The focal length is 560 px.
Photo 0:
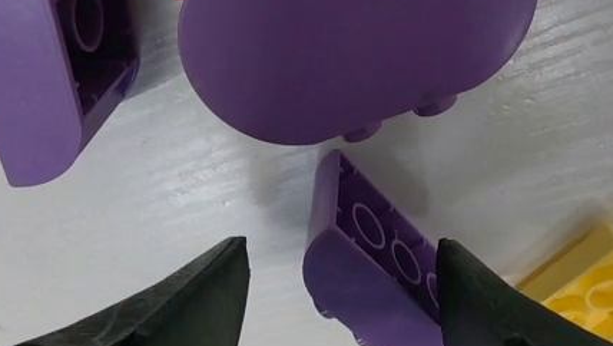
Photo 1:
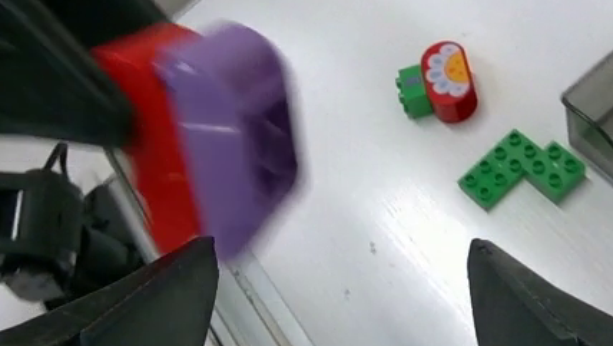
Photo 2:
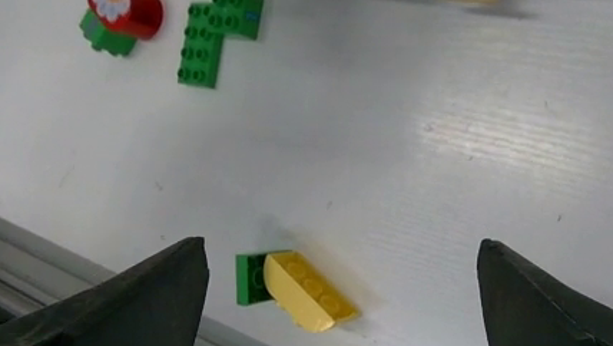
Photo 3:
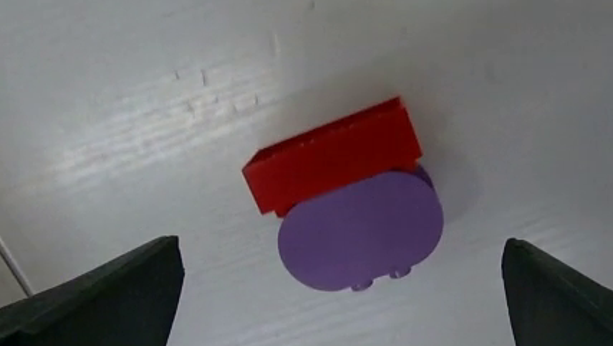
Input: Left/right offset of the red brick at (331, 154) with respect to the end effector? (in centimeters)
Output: left: 0.6
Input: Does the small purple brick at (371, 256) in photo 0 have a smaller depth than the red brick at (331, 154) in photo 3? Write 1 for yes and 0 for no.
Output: 1
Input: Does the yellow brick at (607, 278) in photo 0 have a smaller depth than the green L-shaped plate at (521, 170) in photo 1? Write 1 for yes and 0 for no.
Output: 1
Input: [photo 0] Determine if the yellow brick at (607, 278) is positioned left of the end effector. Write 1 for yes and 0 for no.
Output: 0
